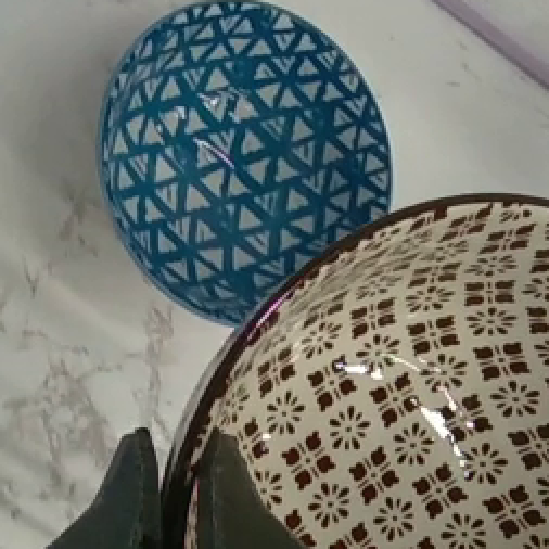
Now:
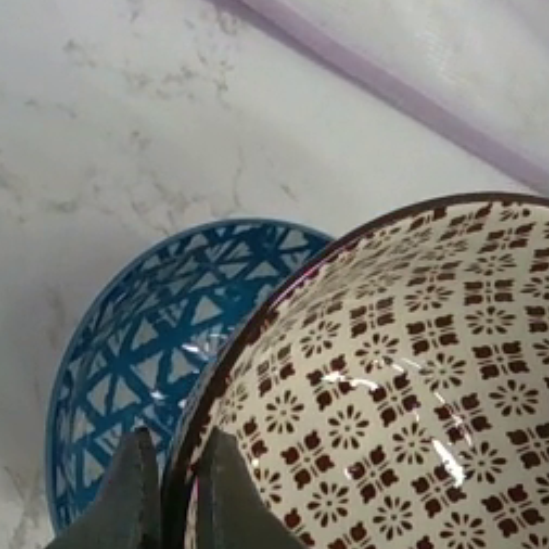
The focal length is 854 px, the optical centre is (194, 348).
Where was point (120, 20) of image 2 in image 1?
out of view
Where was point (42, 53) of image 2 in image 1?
out of view
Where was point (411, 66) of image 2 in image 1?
out of view
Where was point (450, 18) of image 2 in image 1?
out of view
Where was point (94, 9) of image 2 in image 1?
out of view
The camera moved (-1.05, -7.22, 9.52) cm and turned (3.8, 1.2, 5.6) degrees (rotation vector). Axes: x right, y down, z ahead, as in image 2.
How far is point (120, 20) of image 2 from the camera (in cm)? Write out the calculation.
In image 1: out of view, so can't triangulate
Depth by eye: about 27.0 cm
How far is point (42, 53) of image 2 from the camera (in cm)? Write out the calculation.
In image 1: out of view, so can't triangulate
Depth by eye: about 25.7 cm
